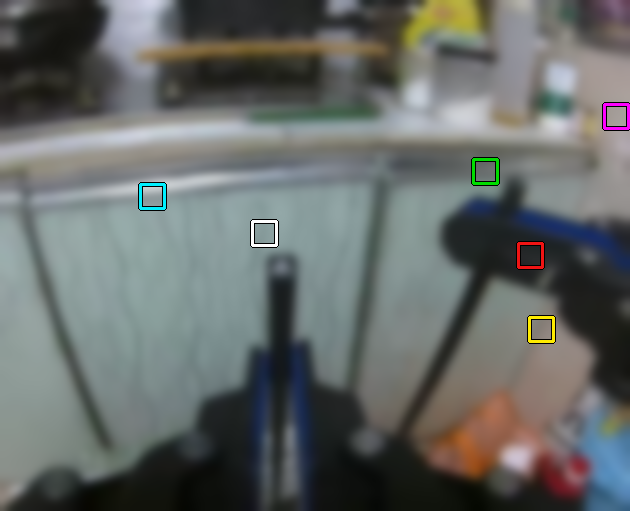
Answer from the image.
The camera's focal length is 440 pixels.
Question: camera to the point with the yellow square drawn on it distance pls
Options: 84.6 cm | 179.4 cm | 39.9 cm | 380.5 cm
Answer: 84.6 cm

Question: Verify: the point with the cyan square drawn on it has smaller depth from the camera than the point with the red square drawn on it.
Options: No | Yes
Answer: No

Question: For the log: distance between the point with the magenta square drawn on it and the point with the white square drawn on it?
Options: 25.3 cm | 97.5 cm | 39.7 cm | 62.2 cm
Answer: 62.2 cm

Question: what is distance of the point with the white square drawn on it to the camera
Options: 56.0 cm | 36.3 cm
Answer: 56.0 cm

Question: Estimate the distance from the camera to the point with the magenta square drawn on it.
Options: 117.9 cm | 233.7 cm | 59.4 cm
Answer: 59.4 cm

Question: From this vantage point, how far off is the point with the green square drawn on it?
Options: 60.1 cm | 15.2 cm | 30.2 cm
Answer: 60.1 cm

